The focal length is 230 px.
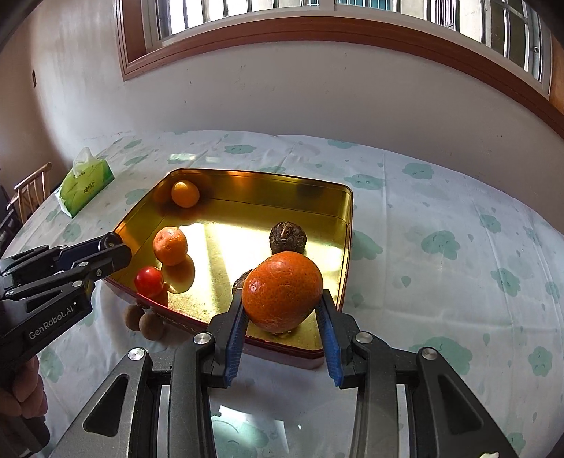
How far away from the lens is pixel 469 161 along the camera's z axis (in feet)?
1.354

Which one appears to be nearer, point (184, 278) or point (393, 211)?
point (184, 278)

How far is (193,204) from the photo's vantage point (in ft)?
0.941

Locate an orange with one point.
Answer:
[282,291]

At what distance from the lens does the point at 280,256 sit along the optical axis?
104 millimetres

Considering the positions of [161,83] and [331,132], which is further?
[161,83]

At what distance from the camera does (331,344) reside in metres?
0.078

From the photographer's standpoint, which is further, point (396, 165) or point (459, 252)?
point (396, 165)

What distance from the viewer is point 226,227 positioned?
262mm

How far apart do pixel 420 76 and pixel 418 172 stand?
0.825 ft

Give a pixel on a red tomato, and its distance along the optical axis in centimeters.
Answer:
(148, 281), 18.2 centimeters

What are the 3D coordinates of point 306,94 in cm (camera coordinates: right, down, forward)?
(6.1, -33.4, 48.8)

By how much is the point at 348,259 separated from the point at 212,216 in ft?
0.603

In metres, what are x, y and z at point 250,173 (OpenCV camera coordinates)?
(-0.037, -0.065, 0.259)

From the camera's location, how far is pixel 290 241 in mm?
217

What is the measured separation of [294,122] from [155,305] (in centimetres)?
54.4

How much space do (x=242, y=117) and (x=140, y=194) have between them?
0.390m

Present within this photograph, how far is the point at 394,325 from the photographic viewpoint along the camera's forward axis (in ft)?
0.551

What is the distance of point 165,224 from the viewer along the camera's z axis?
0.271 meters
